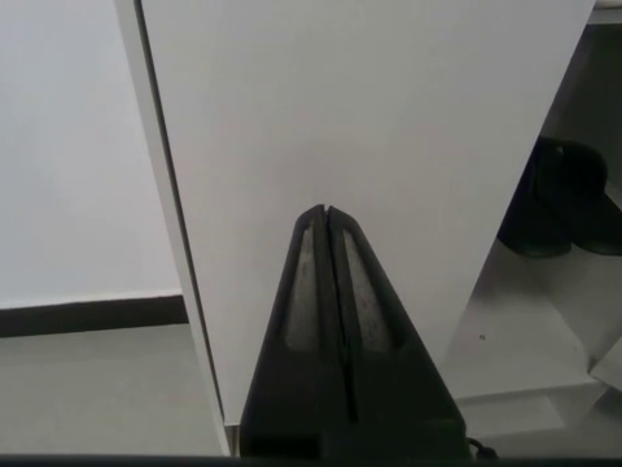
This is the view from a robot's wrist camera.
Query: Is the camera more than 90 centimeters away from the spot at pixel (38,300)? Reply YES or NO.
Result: NO
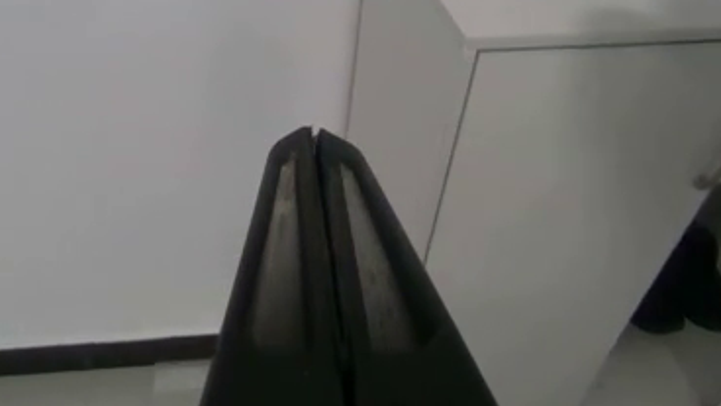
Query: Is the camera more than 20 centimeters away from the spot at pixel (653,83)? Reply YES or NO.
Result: YES
